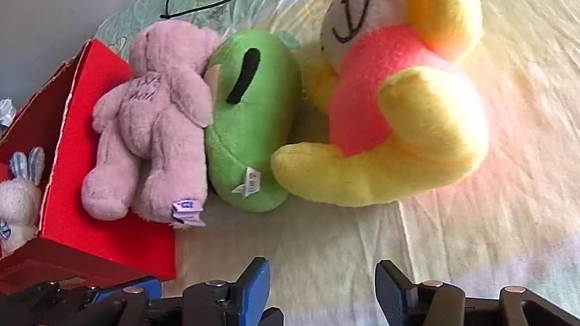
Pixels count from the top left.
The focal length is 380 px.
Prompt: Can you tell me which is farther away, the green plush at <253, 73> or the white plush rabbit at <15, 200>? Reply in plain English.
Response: In terms of distance to the camera, between the green plush at <253, 73> and the white plush rabbit at <15, 200> the larger belongs to the white plush rabbit.

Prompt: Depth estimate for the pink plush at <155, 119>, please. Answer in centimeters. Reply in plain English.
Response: From where the picture was taken, the pink plush at <155, 119> is about 23 centimeters away.

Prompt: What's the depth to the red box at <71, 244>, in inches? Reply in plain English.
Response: The range from the camera to the red box at <71, 244> is 8 inches.

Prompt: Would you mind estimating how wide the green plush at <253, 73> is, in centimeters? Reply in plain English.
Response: A gripper closing on the green plush at <253, 73> needs an opening of about 6 centimeters.

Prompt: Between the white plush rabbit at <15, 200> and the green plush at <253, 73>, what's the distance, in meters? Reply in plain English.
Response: The real-world distance between the white plush rabbit at <15, 200> and the green plush at <253, 73> is approximately 0.35 meters.

